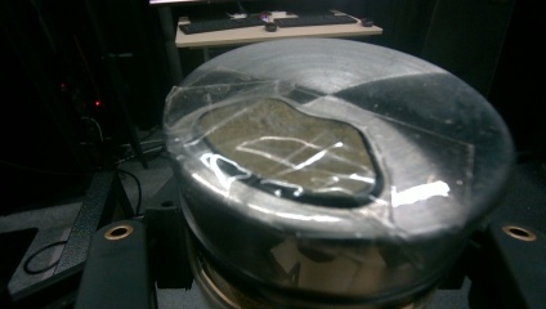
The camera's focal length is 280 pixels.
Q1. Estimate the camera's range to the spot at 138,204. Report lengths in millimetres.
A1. Roughly 1551 millimetres from the viewpoint.

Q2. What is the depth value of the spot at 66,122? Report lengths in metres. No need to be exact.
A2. 1.25 metres from the camera.

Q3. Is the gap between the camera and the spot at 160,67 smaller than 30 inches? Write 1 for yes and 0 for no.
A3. 0

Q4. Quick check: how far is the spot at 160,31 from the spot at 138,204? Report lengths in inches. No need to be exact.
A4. About 43 inches.

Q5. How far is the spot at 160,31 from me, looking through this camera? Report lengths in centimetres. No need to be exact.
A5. It's about 178 centimetres away.

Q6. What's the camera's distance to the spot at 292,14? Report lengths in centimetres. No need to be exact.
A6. 176 centimetres or so.

